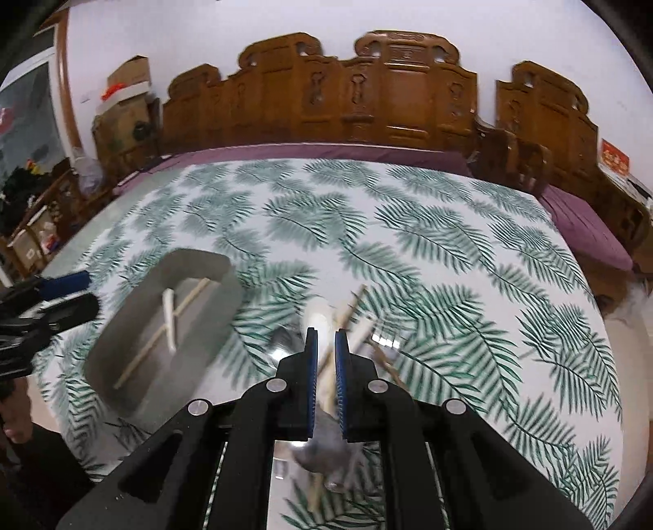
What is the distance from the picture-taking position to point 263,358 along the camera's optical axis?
0.776 ft

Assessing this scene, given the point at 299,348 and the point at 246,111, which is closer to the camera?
the point at 299,348

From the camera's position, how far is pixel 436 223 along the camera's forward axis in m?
0.39

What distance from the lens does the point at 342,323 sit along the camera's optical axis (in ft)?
0.86

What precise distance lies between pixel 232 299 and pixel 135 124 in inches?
79.48

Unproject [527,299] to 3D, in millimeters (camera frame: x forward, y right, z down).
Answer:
(257, 273, 33)

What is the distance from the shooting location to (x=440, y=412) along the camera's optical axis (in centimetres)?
6.6

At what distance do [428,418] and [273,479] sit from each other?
164 mm

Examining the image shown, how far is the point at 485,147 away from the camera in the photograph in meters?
0.73

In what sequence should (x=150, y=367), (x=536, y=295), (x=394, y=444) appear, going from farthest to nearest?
(x=536, y=295) → (x=150, y=367) → (x=394, y=444)

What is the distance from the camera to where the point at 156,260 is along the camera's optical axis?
1.211ft

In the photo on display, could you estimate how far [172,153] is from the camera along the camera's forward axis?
1512 millimetres

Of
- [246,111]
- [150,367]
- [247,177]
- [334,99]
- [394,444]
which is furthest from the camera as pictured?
[246,111]

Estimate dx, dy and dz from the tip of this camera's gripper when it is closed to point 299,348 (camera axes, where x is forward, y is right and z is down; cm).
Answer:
(10.3, -2.5, 3.4)

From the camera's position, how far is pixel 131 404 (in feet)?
0.62

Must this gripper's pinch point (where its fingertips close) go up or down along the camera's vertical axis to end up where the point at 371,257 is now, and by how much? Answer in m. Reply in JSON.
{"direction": "up", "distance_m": 0.060}

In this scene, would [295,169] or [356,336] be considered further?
[295,169]

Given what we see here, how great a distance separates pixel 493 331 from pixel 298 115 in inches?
52.80

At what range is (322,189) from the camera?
1.624 feet

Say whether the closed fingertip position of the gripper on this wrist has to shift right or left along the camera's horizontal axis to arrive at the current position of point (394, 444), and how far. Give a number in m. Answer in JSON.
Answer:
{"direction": "right", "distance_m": 0.017}

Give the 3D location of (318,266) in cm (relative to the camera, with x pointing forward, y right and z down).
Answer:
(32.7, -0.8, -1.1)

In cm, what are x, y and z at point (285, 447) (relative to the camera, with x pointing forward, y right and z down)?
(17.0, -3.2, 14.2)

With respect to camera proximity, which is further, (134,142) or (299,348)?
(134,142)

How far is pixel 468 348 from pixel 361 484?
0.555ft

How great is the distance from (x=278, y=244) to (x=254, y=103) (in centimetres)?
130.3

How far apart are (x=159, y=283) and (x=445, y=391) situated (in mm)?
356

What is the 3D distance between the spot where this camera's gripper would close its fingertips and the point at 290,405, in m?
0.06
